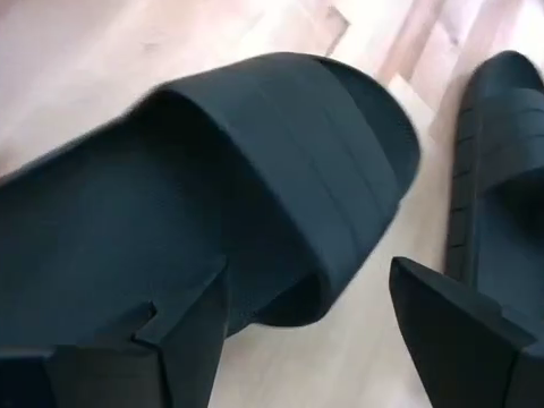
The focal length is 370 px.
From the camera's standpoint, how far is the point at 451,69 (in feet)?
0.906

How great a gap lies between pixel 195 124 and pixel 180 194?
23 mm

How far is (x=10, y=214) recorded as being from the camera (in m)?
0.104

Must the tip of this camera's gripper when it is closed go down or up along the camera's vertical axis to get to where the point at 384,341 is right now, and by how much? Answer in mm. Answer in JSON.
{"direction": "down", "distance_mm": 58}

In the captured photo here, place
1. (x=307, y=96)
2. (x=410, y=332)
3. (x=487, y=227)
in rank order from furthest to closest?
(x=487, y=227) → (x=307, y=96) → (x=410, y=332)

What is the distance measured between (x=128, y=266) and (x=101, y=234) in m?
0.013

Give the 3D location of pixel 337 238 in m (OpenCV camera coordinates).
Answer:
(0.021, 0.011, 0.120)

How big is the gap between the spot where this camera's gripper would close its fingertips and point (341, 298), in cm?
9.6

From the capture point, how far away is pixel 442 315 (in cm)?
7.7

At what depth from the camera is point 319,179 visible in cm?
12.1

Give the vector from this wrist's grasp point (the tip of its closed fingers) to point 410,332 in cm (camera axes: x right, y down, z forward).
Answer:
(2.3, 1.2, -1.7)

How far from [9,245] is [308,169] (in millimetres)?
89

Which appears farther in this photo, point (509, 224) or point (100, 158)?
point (509, 224)

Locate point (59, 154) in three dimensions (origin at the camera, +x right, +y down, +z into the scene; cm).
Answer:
(-6.5, -1.5, 11.3)

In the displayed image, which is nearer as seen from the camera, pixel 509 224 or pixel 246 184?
pixel 246 184

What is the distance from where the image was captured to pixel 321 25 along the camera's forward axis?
0.221 meters

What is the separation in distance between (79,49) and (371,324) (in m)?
0.195

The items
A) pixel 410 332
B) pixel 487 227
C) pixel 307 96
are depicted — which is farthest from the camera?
pixel 487 227

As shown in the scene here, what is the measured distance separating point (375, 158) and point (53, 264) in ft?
0.384

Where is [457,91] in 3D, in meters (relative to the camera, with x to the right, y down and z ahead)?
(0.140, -0.085, 0.275)

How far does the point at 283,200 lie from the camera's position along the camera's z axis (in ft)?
0.361

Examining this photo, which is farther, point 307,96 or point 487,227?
point 487,227

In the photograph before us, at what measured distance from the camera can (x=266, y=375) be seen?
17.0 cm

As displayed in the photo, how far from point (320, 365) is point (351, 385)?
0.023 metres

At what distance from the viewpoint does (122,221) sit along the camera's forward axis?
0.374 feet

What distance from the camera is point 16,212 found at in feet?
0.343

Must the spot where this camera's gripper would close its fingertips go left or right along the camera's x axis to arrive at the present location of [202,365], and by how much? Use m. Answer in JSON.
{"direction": "left", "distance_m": 0.027}
